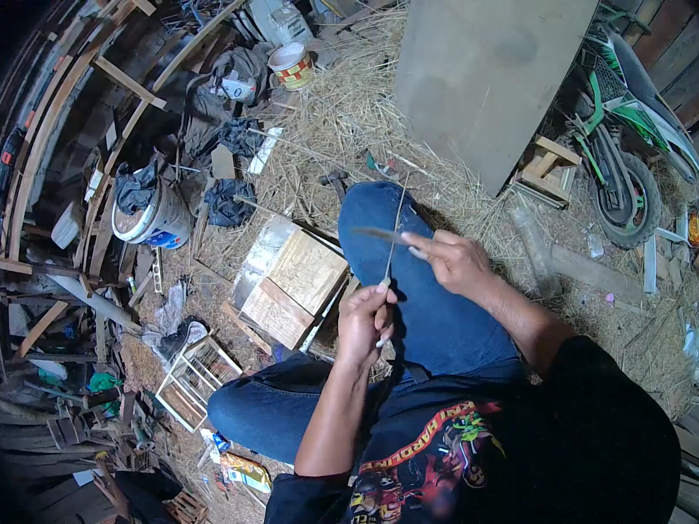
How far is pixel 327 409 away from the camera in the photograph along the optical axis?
351mm

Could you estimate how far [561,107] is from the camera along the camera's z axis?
713 millimetres

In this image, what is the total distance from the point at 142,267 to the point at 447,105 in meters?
1.576

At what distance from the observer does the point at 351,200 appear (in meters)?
0.434

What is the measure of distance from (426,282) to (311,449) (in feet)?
1.030

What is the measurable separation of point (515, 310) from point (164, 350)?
1275 millimetres

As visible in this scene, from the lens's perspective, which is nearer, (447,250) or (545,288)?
(447,250)

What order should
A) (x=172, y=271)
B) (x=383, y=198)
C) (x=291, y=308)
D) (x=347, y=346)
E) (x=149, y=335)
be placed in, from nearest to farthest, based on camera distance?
1. (x=347, y=346)
2. (x=383, y=198)
3. (x=291, y=308)
4. (x=149, y=335)
5. (x=172, y=271)

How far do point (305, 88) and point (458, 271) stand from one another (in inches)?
40.19

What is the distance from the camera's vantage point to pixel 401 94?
797 mm

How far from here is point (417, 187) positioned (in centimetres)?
91.3

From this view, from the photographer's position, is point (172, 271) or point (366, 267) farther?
point (172, 271)

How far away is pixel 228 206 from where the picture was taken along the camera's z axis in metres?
1.009

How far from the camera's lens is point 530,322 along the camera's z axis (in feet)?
1.027

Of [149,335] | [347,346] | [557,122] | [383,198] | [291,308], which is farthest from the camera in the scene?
[149,335]

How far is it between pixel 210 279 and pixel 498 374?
107.8cm

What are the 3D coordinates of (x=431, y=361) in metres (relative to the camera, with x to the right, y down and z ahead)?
(0.137, 0.170, 0.422)

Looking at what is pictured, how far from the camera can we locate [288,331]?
704 millimetres

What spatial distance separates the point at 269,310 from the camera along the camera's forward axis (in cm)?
72.0

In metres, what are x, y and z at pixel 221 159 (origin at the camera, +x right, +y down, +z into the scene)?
(-0.602, -0.473, 1.084)

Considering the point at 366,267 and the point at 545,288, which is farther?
the point at 545,288

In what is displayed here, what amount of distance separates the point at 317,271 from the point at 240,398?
0.390 metres

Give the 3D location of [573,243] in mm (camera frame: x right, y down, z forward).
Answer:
(827, -77, 743)
